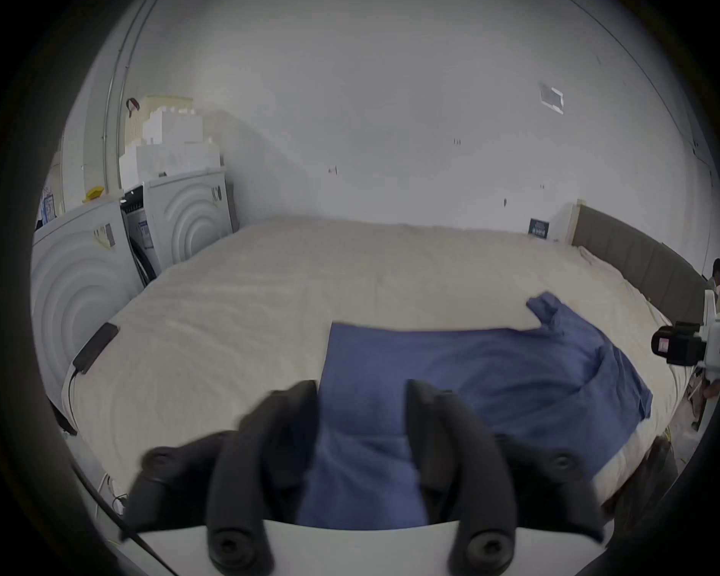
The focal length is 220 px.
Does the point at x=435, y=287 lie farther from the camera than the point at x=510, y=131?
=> no
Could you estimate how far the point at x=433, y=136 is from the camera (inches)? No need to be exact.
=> 35 inches
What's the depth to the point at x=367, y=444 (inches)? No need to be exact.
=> 8 inches
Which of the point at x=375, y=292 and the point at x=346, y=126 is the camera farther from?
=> the point at x=346, y=126
